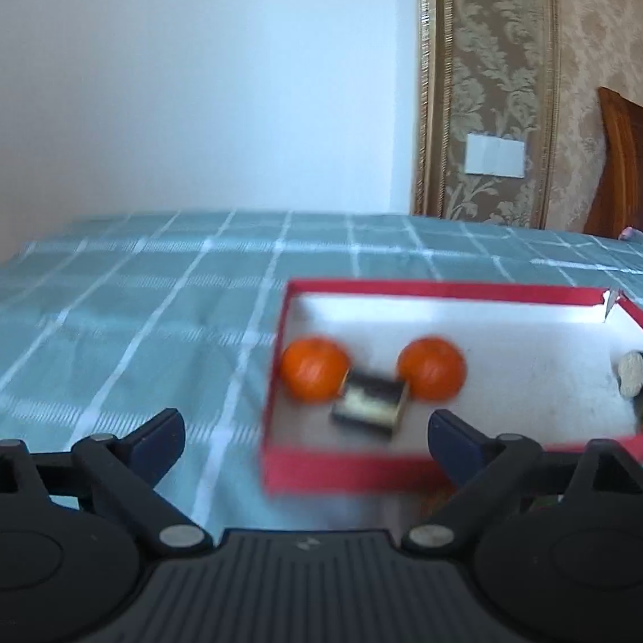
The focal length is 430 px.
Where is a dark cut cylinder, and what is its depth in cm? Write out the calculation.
Position in the image: (370, 406)
Opposite edges: (340, 395), (402, 412)
Apparent size = √((402 − 340)² + (412 − 395)²) = 64 px
Actual size ≈ 3.4 cm
Depth = focal length × actual size / apparent size = 430 × 3.4 / 64 = 22.8 cm
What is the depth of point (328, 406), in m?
0.25
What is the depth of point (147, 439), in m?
0.11
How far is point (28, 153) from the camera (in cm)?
70.7
